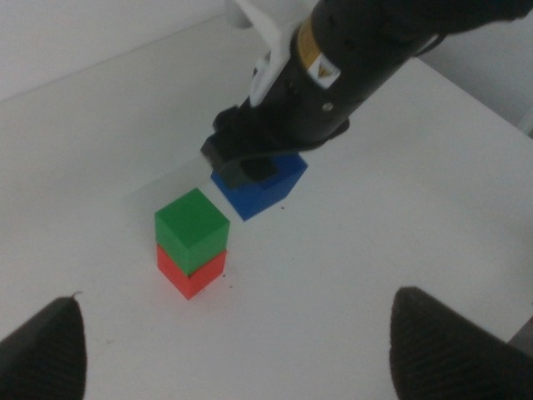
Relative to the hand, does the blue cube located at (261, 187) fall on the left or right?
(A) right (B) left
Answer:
(A)
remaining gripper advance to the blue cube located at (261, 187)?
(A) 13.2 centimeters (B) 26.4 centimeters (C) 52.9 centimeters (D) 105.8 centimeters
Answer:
(B)
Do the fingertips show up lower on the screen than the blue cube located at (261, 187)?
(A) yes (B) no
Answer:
(A)
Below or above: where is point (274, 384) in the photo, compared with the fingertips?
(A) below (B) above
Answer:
(A)
